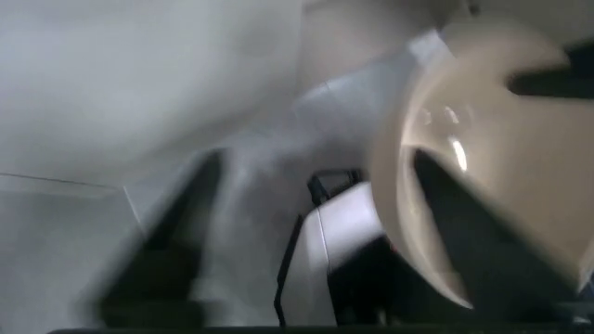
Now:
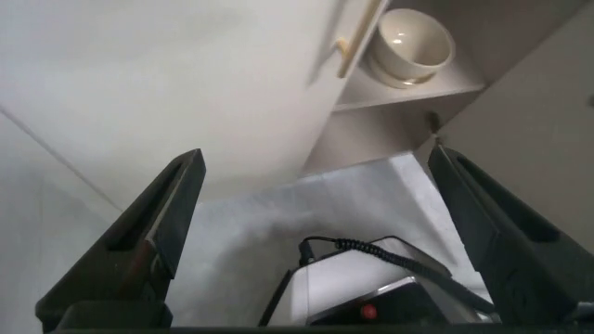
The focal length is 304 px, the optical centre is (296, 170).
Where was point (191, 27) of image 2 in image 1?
out of view
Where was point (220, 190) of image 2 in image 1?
[205, 136]
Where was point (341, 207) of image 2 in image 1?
[355, 119]
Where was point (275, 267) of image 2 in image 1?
[291, 202]
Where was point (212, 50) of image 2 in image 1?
out of view
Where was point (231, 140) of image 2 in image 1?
[178, 82]
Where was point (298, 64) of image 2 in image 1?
out of view
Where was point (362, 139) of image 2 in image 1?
[367, 29]
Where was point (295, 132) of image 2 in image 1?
[264, 47]
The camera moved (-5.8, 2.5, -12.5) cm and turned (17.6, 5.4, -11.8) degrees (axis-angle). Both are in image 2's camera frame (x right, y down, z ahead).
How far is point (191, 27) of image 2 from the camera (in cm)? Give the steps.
Same point in image 1: out of view, so can't triangulate
Depth ≈ 28.4 cm
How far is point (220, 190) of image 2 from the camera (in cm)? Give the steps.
Same point in image 1: (205, 136)
Lens distortion: small
Corrected for the turn = (205, 136) rotated by (-17.6, -5.4, 11.8) degrees = (172, 208)
Parallax in x = 172 - 220 = -48 px
Pixels from centre = 172 - 296 = -124 px
Depth = (focal length * move right - pixels from centre * move ahead) / parallax = (304 * (-5.8) - (-124) * (-12.5)) / (-48) = (-1763.2 - 1550) / (-48) = -3313.2 / (-48) = 69.0 cm
